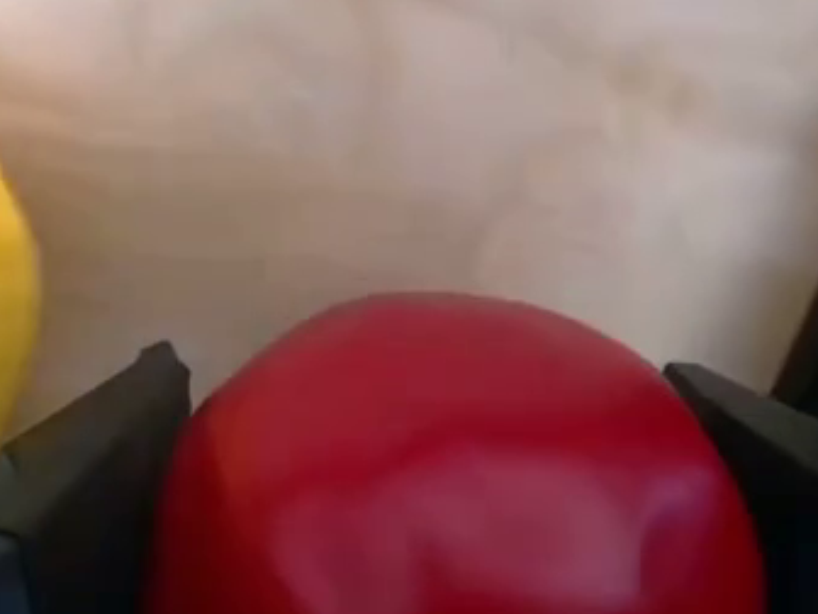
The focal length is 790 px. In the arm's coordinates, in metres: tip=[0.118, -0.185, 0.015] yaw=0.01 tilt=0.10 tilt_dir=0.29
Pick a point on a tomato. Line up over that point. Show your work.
Tomato: at (456, 483)
Where the gripper would land: (448, 387)
Offset right in the image ≈ -0.008 m
Offset up in the image ≈ 0.014 m (measured parallel to the ground, though from here the point appears below the landing spot)
Image right, in the arm's axes = (cos(yaw), sin(yaw)) = (cos(0.01), sin(0.01)) = (1.000, 0.010)
Image up, in the arm's axes = (-sin(yaw), cos(yaw)) = (-0.010, 1.000)
Move = offset right · image right + offset up · image up = -0.008 · (1.000, 0.010) + 0.014 · (-0.010, 1.000) = (-0.008, 0.014) m
Target = tip + move = (0.118, -0.185) + (-0.008, 0.014) = (0.110, -0.171) m
Distance to move = √((-0.008)² + 0.014²) = 0.016 m
Lined up before moving (within 0.02 m)? 0.016 < 0.02, so yes
